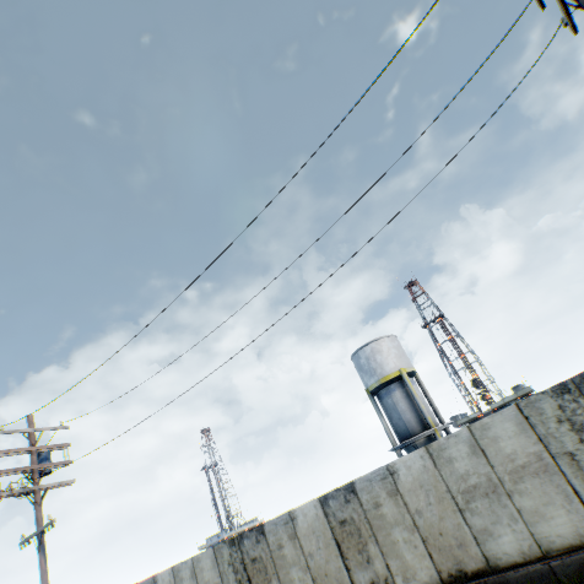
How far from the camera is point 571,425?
8189 millimetres

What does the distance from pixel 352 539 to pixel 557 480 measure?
5.40 meters

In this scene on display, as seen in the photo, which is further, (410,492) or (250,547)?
(250,547)

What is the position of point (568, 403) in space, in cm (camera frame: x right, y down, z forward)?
(599, 243, 830)

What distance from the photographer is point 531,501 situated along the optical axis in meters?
8.30

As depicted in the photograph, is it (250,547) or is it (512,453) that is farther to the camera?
(250,547)

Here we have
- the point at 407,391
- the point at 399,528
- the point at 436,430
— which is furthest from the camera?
the point at 407,391

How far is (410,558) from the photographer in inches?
373

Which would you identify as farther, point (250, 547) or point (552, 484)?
point (250, 547)

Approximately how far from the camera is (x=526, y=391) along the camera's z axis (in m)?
62.1

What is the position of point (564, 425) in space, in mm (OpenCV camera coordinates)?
(5895, 2904, 8252)

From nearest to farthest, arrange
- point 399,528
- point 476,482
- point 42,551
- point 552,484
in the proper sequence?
point 552,484, point 476,482, point 399,528, point 42,551

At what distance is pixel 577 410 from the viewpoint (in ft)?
26.8

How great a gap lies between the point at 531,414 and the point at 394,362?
2086 centimetres

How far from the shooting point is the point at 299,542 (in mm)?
11337

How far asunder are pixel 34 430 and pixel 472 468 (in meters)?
13.9

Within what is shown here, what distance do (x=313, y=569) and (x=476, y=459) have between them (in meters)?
5.82

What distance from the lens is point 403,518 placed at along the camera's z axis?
9.78 metres

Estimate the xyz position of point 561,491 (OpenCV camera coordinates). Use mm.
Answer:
(5713, 4255, 8036)

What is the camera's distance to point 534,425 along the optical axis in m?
8.57

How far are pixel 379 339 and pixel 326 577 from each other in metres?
20.8

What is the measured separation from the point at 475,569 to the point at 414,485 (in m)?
2.12

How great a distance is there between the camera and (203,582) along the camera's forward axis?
43.3 ft
